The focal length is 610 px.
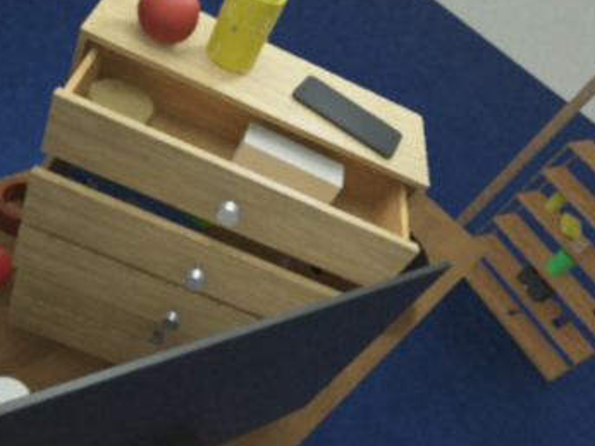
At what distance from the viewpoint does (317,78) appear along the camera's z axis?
2.743ft

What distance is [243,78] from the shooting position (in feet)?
2.519

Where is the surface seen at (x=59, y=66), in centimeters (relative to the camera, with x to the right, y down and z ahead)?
(-98.3, -65.0, 246.2)

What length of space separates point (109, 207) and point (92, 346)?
1.114ft

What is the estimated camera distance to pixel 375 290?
0.592 meters

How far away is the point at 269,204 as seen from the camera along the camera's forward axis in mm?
681

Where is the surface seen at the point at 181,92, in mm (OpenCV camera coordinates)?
(-150, -168, 782)

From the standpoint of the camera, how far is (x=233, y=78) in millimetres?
757

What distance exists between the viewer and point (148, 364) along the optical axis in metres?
0.422

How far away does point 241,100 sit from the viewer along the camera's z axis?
2.402ft

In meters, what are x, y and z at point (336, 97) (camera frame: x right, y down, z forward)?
(0.048, -0.164, 0.824)

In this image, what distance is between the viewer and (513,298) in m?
2.828

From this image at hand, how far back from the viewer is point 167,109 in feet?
2.626
